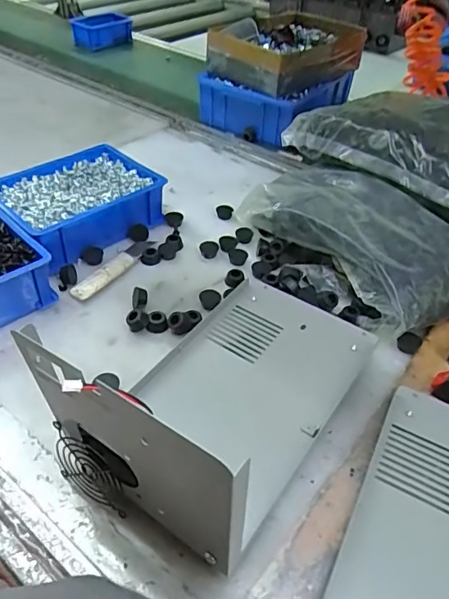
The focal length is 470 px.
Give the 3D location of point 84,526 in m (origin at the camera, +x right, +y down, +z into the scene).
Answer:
(-0.106, 0.172, 0.357)

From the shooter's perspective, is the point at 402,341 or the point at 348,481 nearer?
the point at 348,481

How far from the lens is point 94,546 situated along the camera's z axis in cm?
34.7

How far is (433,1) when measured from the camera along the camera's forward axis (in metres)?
1.528

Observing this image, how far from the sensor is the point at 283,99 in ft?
2.658

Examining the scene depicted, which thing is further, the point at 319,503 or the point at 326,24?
the point at 326,24

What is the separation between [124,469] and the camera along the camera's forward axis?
33.5 centimetres

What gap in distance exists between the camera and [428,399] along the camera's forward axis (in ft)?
1.459

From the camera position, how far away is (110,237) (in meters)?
0.612

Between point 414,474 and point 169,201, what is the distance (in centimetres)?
49.5

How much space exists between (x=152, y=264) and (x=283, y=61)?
0.409m

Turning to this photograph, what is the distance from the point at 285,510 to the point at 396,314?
0.742ft

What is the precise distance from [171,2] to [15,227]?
5.895 feet

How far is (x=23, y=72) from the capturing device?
1049 mm

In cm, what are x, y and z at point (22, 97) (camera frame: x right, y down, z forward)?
(-40.6, -40.5, 95.5)

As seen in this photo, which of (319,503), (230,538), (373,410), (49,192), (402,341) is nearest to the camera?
(230,538)

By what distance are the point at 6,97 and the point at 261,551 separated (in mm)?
963

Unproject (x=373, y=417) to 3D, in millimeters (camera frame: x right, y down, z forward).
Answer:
(136, 108, 436)

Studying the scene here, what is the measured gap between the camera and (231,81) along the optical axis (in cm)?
84.9

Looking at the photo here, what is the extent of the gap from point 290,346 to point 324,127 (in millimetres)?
311

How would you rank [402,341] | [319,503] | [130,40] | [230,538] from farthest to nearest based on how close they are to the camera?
[130,40] → [402,341] → [319,503] → [230,538]

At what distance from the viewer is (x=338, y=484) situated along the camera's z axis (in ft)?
1.279

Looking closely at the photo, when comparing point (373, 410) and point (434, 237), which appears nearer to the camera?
point (373, 410)
